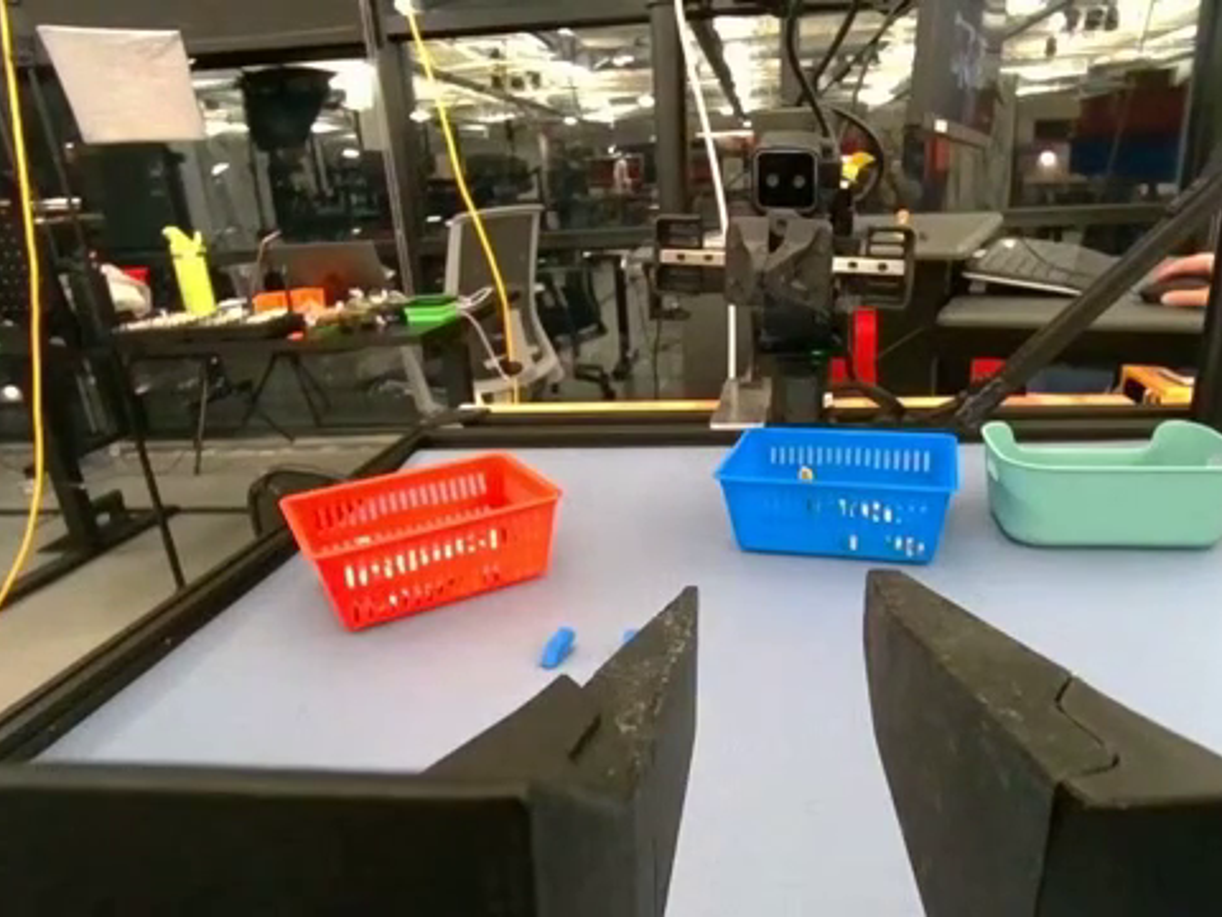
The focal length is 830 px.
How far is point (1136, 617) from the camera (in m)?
0.451
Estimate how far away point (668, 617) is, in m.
0.090
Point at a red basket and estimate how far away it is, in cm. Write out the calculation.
Position in the image: (421, 536)
Edge pixels: (314, 564), (553, 513)
Apparent size = √((553 - 314)² + (564 - 513)²) = 244 px
Real size ≈ 14.0 cm
Distance from the camera = focal length × real size / apparent size = 830 × 14.0 / 244 = 47.6 cm
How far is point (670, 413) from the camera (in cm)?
83.8
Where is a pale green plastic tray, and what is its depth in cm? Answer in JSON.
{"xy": [1146, 495], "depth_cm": 48.1}
